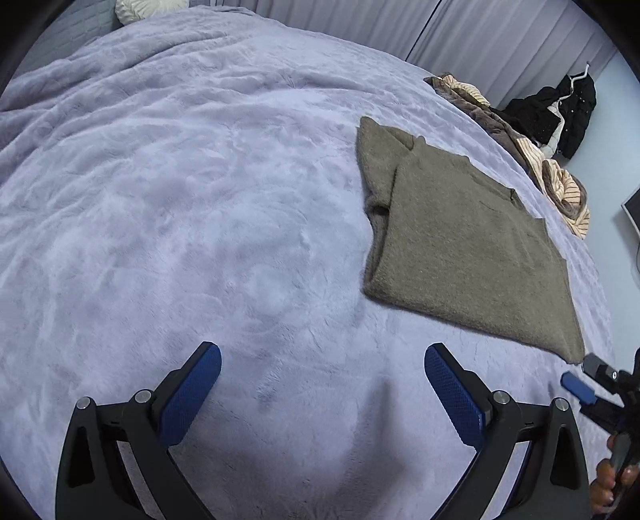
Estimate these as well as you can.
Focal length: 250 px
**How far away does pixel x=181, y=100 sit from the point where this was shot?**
8.9 in

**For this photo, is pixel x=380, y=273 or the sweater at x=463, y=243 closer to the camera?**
pixel x=380, y=273

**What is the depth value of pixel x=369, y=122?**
10.7 in

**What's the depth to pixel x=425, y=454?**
4.5 in

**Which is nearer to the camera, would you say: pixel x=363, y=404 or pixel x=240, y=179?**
pixel x=363, y=404

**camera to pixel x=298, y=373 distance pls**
5.0 in

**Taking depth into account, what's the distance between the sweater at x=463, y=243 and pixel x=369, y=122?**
7.5 in

